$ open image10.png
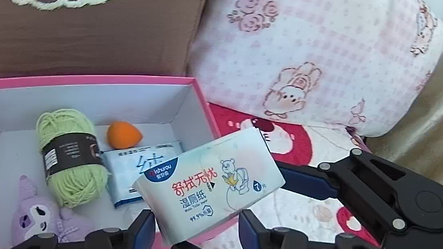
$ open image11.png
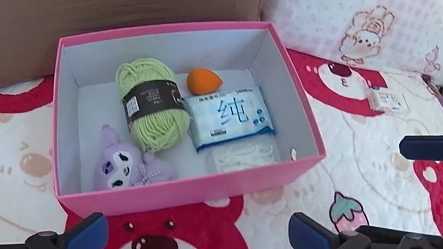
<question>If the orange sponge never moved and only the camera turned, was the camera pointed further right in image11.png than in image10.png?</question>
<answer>no</answer>
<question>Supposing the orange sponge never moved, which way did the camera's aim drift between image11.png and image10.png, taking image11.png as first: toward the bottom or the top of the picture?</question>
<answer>the top</answer>
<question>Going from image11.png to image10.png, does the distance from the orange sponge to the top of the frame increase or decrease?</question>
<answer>increase</answer>
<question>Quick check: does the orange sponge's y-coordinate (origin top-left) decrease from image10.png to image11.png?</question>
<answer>yes</answer>
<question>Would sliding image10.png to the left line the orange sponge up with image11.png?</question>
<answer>no</answer>
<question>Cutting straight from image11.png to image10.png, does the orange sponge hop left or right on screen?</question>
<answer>left</answer>
